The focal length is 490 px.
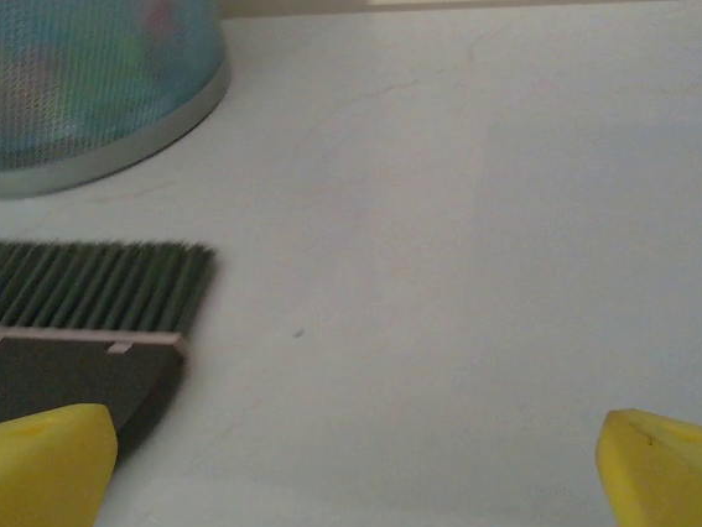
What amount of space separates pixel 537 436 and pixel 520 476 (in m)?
0.01

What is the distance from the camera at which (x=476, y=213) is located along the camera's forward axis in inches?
9.15

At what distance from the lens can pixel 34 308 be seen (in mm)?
204

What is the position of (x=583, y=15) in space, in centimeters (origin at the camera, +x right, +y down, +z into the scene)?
(17.3, -18.4, 35.6)

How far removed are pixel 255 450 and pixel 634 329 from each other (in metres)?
0.15

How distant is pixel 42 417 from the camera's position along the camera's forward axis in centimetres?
8.5

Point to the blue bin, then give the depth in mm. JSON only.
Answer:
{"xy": [73, 64], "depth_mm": 230}

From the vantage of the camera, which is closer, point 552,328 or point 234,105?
point 552,328

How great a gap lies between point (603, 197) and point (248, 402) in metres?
0.19

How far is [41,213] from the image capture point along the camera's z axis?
0.862ft

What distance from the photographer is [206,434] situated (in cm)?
17.3

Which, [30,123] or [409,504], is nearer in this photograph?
[409,504]

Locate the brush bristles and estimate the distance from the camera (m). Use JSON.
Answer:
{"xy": [81, 285], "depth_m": 0.211}

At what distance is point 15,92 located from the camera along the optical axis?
22.6 centimetres

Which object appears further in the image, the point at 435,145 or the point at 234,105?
the point at 234,105

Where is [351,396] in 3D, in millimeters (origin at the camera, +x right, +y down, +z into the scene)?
(0, 48, 178)

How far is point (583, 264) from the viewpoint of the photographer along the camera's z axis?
0.679 feet

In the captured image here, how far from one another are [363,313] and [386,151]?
109 mm

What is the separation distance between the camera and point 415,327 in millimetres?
195
